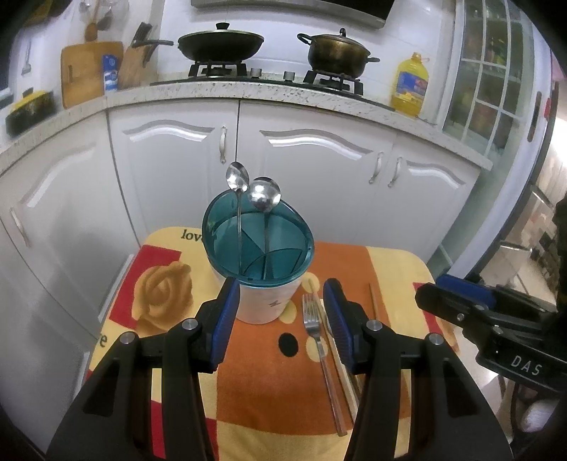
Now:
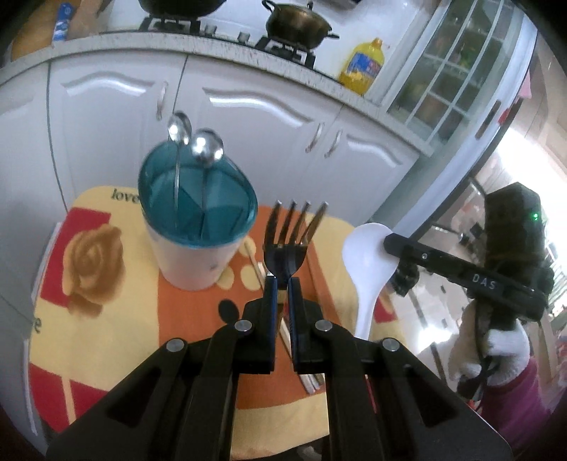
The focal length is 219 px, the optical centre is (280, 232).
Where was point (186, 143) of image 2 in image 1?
[245, 190]
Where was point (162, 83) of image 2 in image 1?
[221, 128]
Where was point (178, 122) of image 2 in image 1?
[235, 172]
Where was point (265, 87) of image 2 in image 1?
[320, 123]
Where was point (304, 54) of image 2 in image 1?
[351, 83]
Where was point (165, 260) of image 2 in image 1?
hidden
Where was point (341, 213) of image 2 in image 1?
[411, 242]
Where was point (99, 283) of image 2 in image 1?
[167, 312]
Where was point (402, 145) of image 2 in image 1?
[461, 164]
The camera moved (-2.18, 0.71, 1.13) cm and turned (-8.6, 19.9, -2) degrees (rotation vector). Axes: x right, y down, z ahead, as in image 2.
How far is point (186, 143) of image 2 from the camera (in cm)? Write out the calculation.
Match in image 1: (245, 190)
Lens distortion: too large to triangulate
Depth ≈ 20.8 cm
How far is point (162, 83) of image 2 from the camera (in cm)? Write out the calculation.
Match in image 1: (221, 128)
Lens distortion: too large to triangulate
Depth ≈ 38.5 cm
